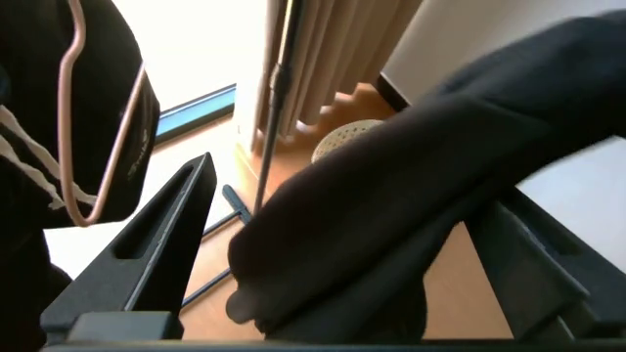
The z-distance from the camera to point (82, 243) is 106 cm.
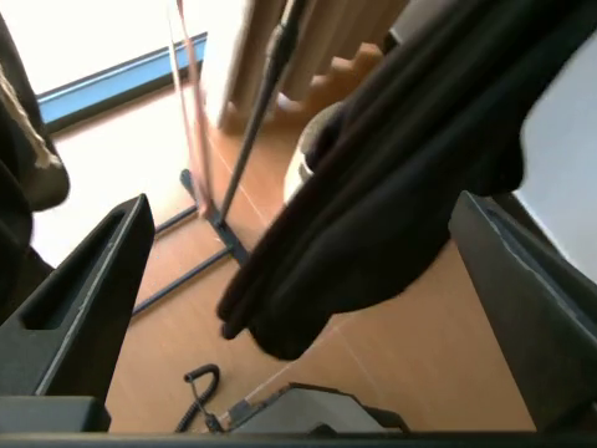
The z-distance from the camera to point (465, 411) is 123 cm.
